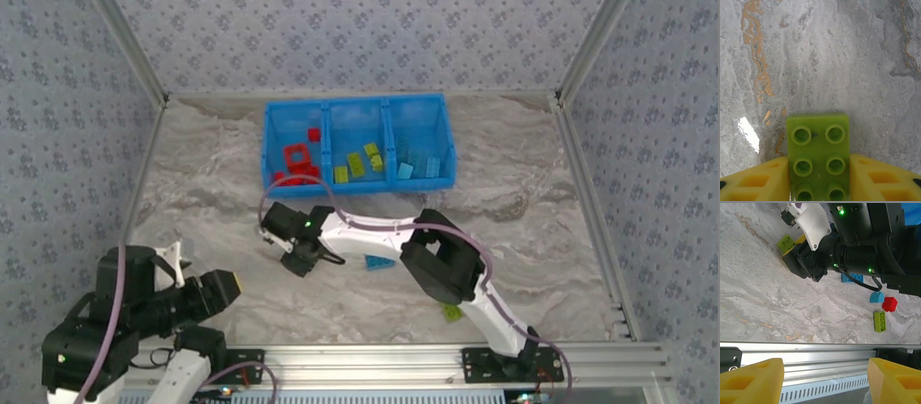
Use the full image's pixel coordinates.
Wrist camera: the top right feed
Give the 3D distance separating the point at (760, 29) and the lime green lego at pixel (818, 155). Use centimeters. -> About 7.1 centimeters.
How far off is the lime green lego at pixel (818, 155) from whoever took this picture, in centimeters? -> About 8.4 centimeters.
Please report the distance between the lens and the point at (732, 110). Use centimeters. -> About 8.7 centimeters.
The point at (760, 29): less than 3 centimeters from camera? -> No.
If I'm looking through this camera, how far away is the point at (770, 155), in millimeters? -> About 92 millimeters.
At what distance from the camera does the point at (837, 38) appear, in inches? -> About 3.4 inches.
